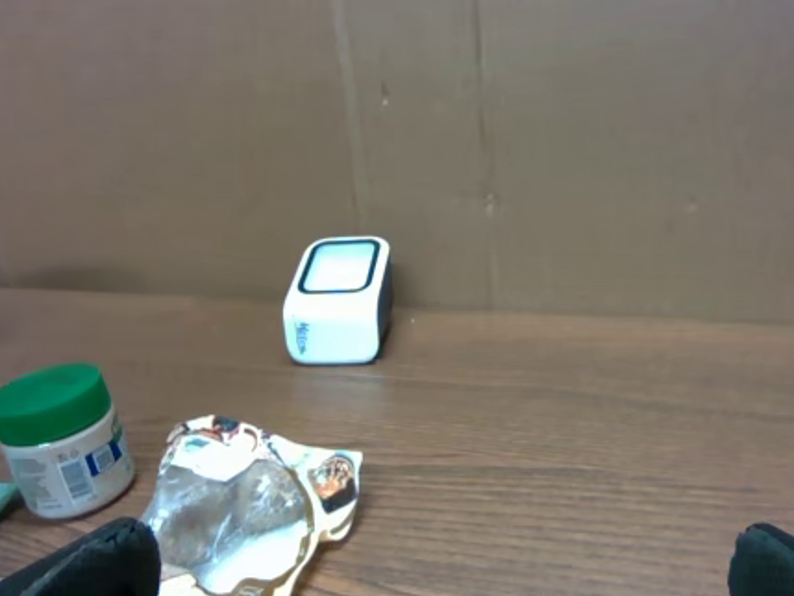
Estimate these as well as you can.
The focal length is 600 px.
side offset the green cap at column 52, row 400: 24.9 cm to the left
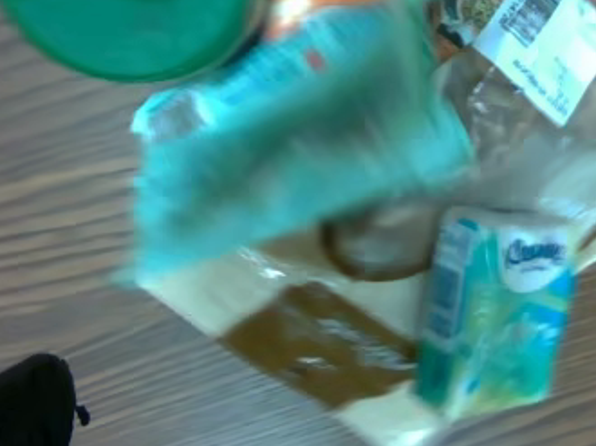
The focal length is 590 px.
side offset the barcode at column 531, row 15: 5.7 cm to the right
